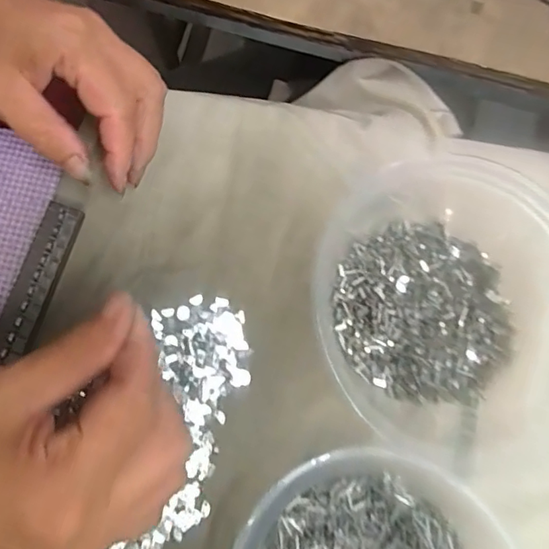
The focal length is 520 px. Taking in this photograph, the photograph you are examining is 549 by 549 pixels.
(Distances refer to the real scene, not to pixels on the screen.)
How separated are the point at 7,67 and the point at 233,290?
15.4 cm

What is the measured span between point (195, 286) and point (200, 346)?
31 millimetres

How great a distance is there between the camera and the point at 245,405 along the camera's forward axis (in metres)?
0.27

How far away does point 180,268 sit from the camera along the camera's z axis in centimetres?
27.2

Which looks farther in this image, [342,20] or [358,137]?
[358,137]

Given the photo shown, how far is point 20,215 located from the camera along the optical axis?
265 millimetres

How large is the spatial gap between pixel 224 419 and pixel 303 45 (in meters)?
0.23

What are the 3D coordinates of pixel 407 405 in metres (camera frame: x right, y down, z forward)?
(0.063, 0.062, 0.282)

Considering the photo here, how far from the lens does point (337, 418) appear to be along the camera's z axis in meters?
0.28

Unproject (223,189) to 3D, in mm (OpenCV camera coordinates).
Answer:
(-28, -47, 277)

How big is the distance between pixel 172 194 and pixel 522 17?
0.21 metres

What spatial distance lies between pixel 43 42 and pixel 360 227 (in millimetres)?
183

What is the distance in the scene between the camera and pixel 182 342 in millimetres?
266

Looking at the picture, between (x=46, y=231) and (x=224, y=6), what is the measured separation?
0.15m

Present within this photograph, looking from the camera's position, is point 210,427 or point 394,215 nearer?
point 210,427

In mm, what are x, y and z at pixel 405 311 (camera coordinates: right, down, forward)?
(65, 16, 283)

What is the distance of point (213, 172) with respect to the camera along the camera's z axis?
0.28 metres

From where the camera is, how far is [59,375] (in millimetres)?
191

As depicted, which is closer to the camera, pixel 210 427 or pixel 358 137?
pixel 210 427

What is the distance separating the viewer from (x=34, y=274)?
0.25 metres

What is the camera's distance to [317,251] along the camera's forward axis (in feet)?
0.93
